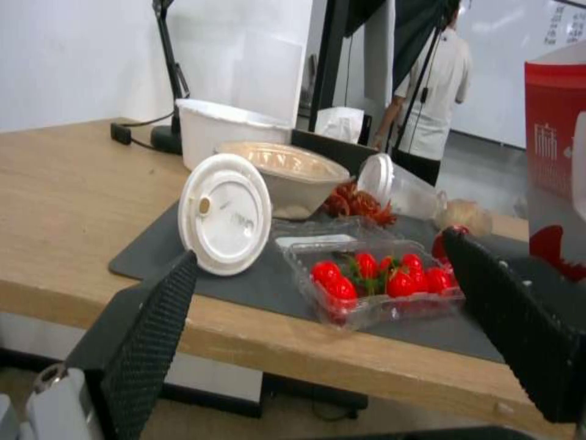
Q1. i need the depth for the spot at pixel (202,224)
(A) 4.7 inches (B) 10.1 inches (C) 45.7 inches (D) 21.4 inches
A1. B

Q2. Give me the depth of the spot at pixel (210,41).
(A) 29.7 inches (B) 109.4 inches (C) 57.0 inches
A2. A

Q3. What distance is the spot at pixel (127,85) from the camera at?
(A) 30.9 inches (B) 16.6 inches
A3. A

